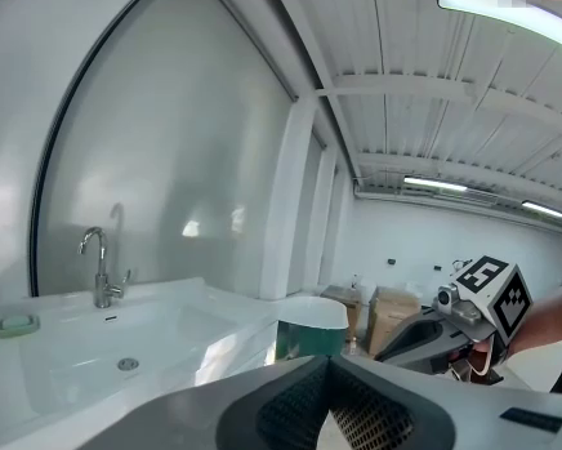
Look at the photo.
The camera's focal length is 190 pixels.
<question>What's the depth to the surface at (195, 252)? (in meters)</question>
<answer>1.070 meters</answer>
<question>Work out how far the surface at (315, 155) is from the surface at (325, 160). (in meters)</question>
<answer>0.226 meters</answer>
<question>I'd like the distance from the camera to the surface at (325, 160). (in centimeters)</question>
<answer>263.7 centimeters</answer>
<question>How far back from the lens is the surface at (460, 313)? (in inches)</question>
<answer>5.6 inches</answer>
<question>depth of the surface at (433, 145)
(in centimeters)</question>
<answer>220.8 centimeters</answer>
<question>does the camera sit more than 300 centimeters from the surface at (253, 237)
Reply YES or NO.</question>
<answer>NO</answer>
